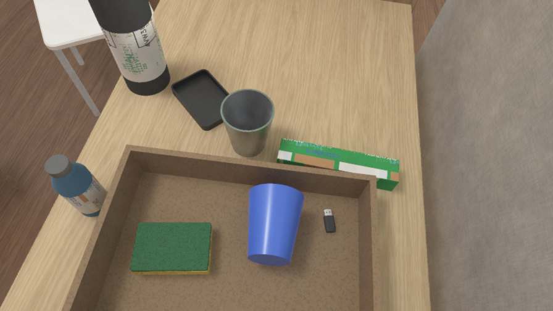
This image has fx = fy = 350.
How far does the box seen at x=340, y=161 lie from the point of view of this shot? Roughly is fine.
Roughly 61 centimetres.

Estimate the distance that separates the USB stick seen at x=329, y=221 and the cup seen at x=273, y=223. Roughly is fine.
Roughly 12 centimetres.

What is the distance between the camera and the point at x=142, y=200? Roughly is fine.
Roughly 59 centimetres.

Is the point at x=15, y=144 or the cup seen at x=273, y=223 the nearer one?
The cup seen at x=273, y=223.

